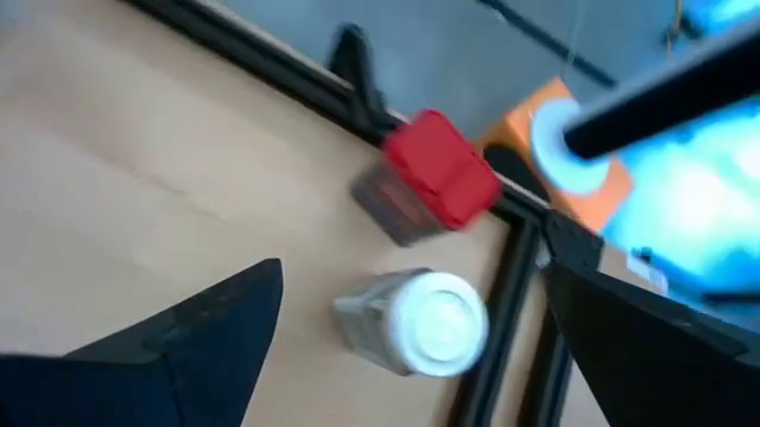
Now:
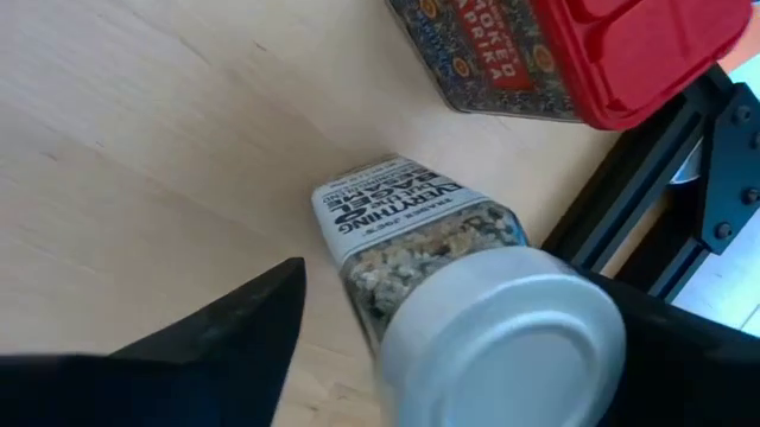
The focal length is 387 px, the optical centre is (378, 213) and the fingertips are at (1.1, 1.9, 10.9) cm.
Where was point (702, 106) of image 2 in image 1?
[536, 222]
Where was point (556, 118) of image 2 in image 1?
[443, 234]
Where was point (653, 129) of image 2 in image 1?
[515, 239]
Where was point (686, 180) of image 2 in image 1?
[546, 262]
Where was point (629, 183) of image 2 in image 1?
[513, 269]
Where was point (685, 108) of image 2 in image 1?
[527, 225]
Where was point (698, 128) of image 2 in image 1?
[539, 234]
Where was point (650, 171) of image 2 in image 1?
[521, 259]
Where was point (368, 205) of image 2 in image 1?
[368, 289]
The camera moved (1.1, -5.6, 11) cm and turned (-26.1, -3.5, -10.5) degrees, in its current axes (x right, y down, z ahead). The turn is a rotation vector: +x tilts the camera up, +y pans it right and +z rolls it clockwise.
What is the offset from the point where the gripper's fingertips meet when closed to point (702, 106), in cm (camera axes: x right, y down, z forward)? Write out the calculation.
Match in image 1: (536, 222)
Lens distortion: small
Without the rotation = (536, 222) rotated by (26.1, 3.5, 10.5) degrees = (592, 69)
Disparity in x = 592 - 702 = -110 px
Pixels from centre = 592 - 378 = 214 px
Depth = (focal length * move right - pixels from centre * move ahead) / disparity = (387 * 1.1 - 214 * 11) / (-110) = (425.7 - 2354) / (-110) = -1928.3 / (-110) = 17.5 cm
Right of the camera ~ 14.9 cm
Down from the camera ~ -4.9 cm
From the fingertips = (right, down, depth) - fingertips = (14.9, -4.9, 17.5) - (1.1, 1.9, 10.9) = (13.8, -6.8, 6.6) cm
Would closing now pinch that exact spot? no
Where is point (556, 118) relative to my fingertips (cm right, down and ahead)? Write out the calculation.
Match in image 1: (443, 234)
Lens distortion: small
Without the rotation = (443, 234) rotated by (26.1, 3.5, 10.5) degrees = (486, 65)
Disparity in x = 486 - 556 = -70 px
Pixels from centre = 486 - 378 = 108 px
Depth = (focal length * move right - pixels from centre * move ahead) / disparity = (387 * 1.1 - 108 * 11) / (-70) = (425.7 - 1188) / (-70) = -762.3 / (-70) = 10.9 cm
Right of the camera = (x - centre x) * depth / focal length = (556 - 378) * 10.9 / 387 = 5.0 cm
Down from the camera = (y - centre y) * depth / focal length = (118 - 213) * 10.9 / 387 = -2.7 cm
From the fingertips = (right, down, depth) - fingertips = (5.0, -2.7, 10.9) - (1.1, 1.9, 10.9) = (3.9, -4.6, 0.0) cm
Would closing now pinch that exact spot? no
